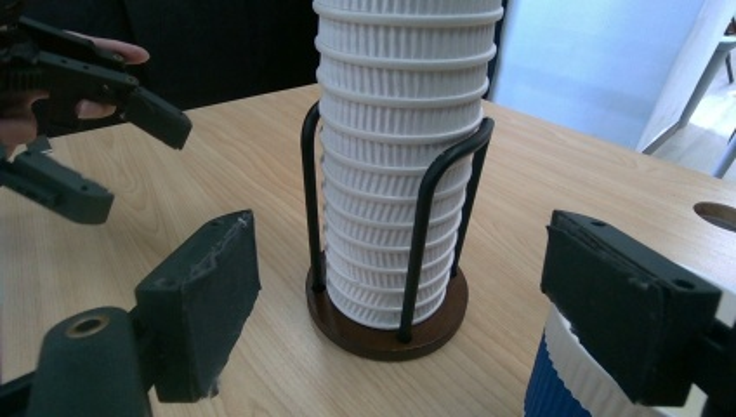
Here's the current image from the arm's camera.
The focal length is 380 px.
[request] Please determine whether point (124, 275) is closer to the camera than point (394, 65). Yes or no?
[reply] no
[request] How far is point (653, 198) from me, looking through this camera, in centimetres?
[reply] approx. 36.6 cm
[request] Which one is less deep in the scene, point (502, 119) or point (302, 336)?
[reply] point (302, 336)
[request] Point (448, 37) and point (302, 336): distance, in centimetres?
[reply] approx. 18.1 cm
